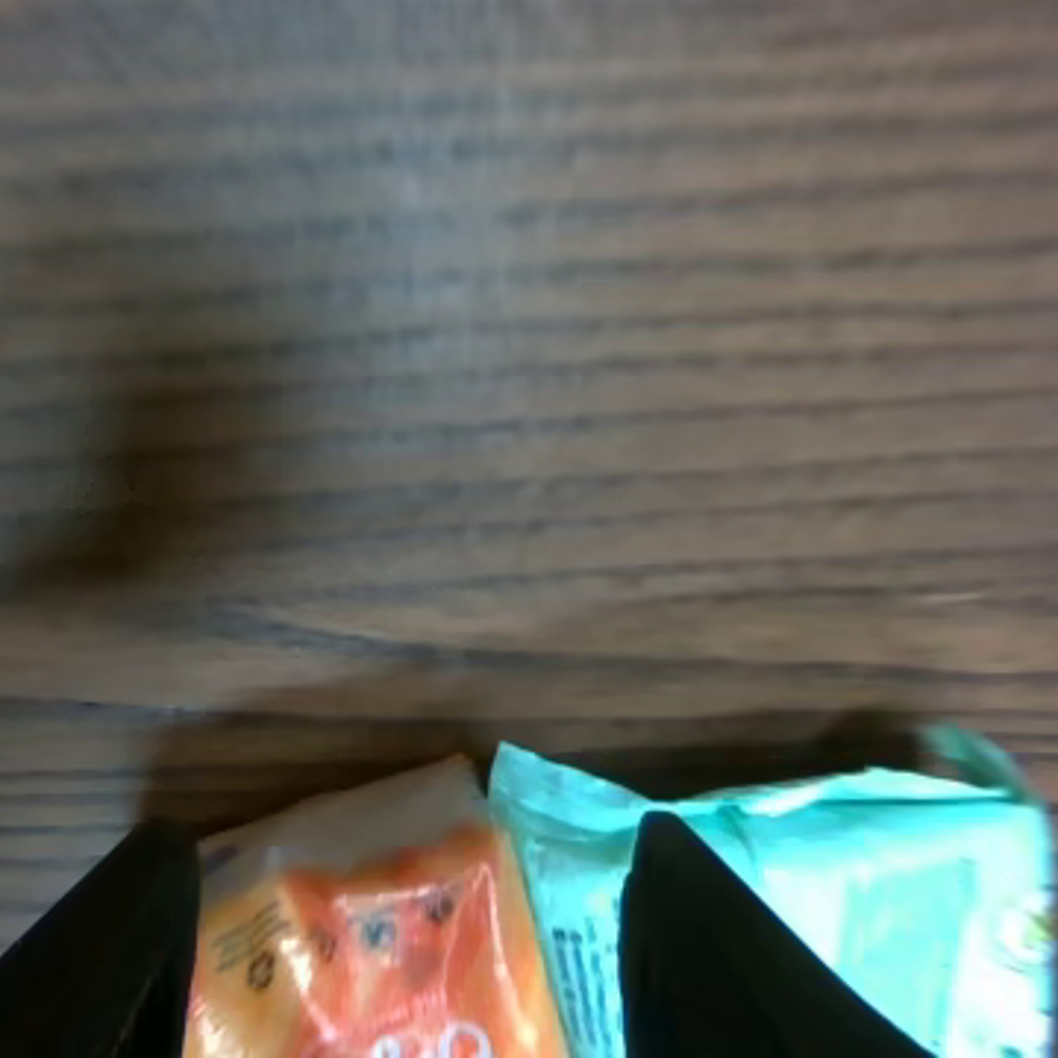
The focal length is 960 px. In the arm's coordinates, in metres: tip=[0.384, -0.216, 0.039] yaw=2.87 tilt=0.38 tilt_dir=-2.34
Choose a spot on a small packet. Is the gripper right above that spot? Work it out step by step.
Small packet: pixel (371, 959)
Spot straight below the gripper: (332, 723)
Offset right in the picture ~ 0.002 m
Offset up in the picture ~ -0.020 m
Picture right, in the arm's axes = (cos(yaw), sin(yaw)) = (cos(2.87), sin(2.87)) = (-0.963, 0.268)
Picture up, in the arm's axes = (-sin(yaw), cos(yaw)) = (-0.268, -0.963)
Move = offset right * picture right + offset up * picture up = 0.002 * (-0.963, 0.268) + (-0.020) * (-0.268, -0.963) = (0.003, 0.020) m
Target = tip + move = (0.384, -0.216) + (0.003, 0.020) = (0.387, -0.196) m
Distance to move = sqrt(0.003**2 + 0.020**2) = 0.02022 m
Lined up (within 0.02 m)? 0.02022 >= 0.02, so no
